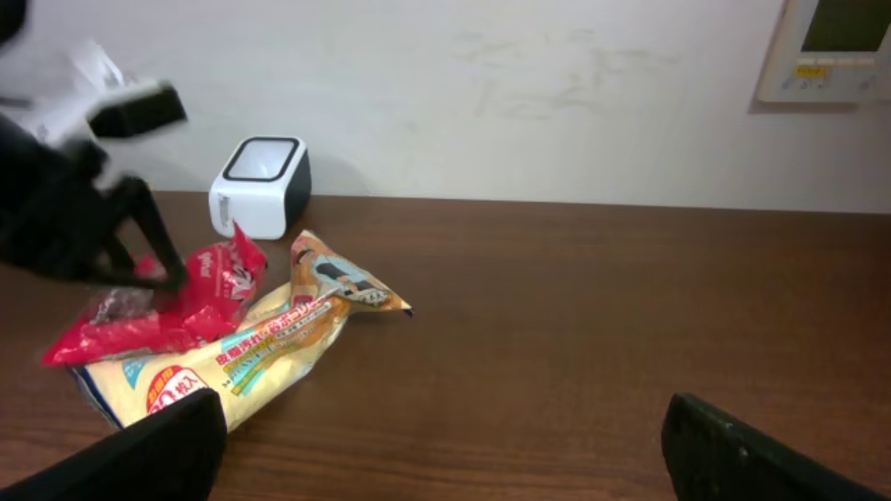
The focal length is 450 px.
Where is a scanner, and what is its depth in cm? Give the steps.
Pixel: (261, 181)
Edge pixels: (210, 187), (311, 187)
Apparent size = 311 - 210 = 101 px
Real size: about 11.7 cm
Depth = focal length * real size / apparent size = 450 * 11.7 / 101 = 52.1 cm
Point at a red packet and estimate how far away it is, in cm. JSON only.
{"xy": [183, 301], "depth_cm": 32.3}
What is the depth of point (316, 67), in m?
0.556
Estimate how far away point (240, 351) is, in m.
0.291
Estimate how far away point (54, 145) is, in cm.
23.3
